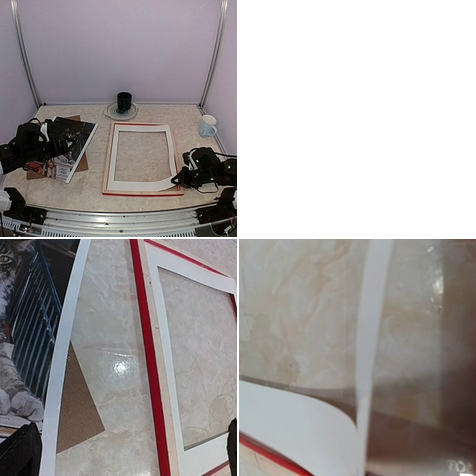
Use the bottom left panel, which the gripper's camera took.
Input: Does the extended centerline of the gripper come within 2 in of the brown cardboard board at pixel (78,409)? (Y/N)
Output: N
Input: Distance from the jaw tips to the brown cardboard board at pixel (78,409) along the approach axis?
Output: 10.4 cm
